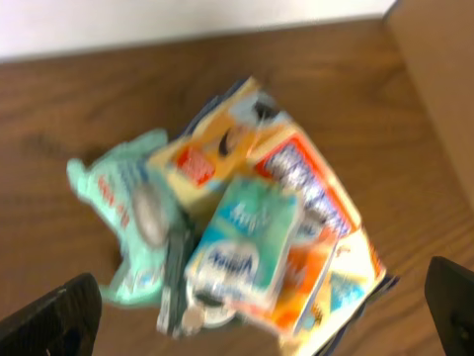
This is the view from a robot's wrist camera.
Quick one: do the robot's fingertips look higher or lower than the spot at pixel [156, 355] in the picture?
The robot's fingertips are higher in the picture.
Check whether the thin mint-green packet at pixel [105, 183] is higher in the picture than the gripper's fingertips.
Yes.
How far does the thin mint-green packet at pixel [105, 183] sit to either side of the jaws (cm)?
Looks like 10.1cm to the left.
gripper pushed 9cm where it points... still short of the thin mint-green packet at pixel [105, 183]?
yes
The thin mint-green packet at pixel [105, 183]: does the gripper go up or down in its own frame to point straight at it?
Move the gripper down.
